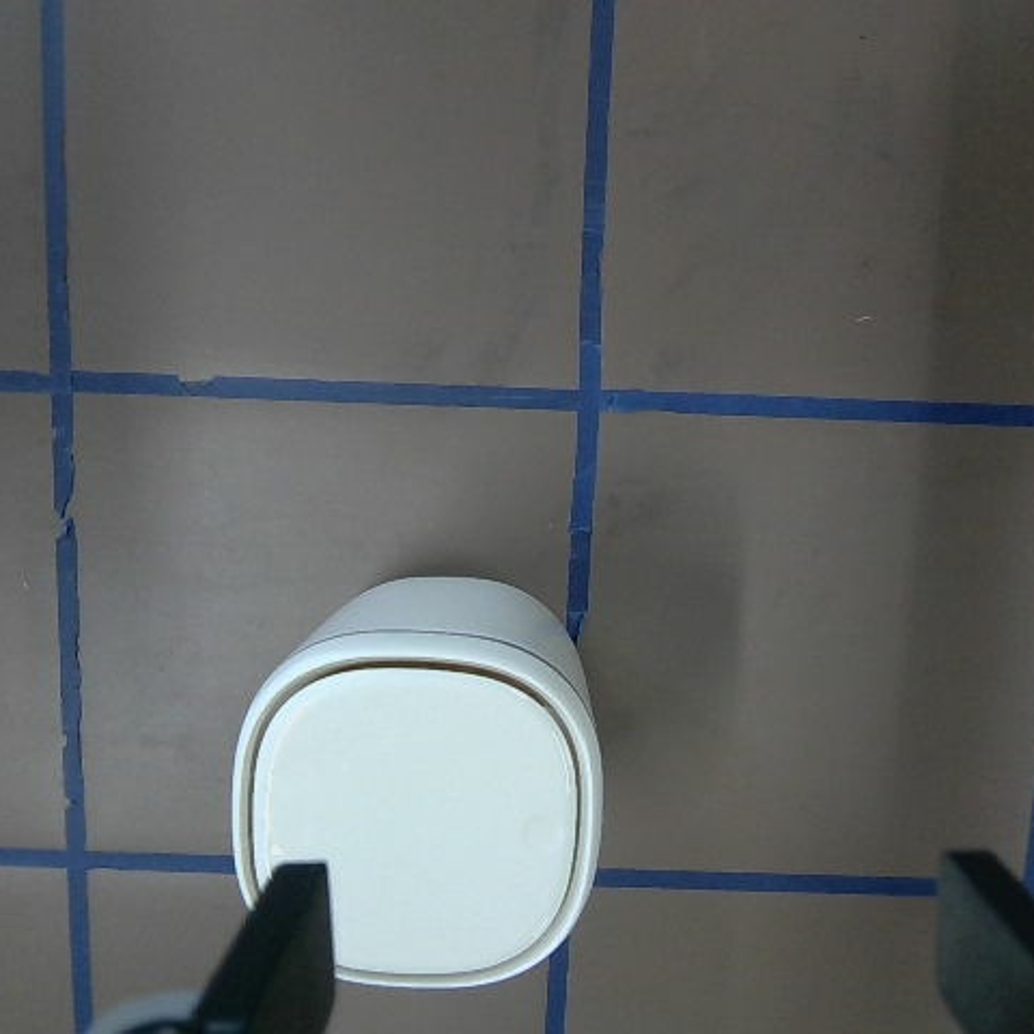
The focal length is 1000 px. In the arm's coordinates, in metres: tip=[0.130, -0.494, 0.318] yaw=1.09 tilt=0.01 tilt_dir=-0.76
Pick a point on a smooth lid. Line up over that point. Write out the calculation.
Smooth lid: at (427, 780)
Going straight down, the gripper lands at: (583, 574)
Error right in the image ≈ -0.057 m
Error up in the image ≈ -0.050 m
Image right, in the arm's axes = (cos(yaw), sin(yaw)) = (cos(1.09), sin(1.09)) = (0.462, 0.887)
Image up, in the arm's axes = (-sin(yaw), cos(yaw)) = (-0.887, 0.462)
Move = error right · image right + error up · image up = -0.057 · (0.462, 0.887) + (-0.050) · (-0.887, 0.462) = (0.018, -0.074) m
Goal = tip + move = (0.130, -0.494) + (0.018, -0.074) = (0.148, -0.568) m
Distance to move = √(0.018² + (-0.074)²) = 0.076 m
Lined up to begin with (within 0.02 m)? 0.076 ≥ 0.02, so no
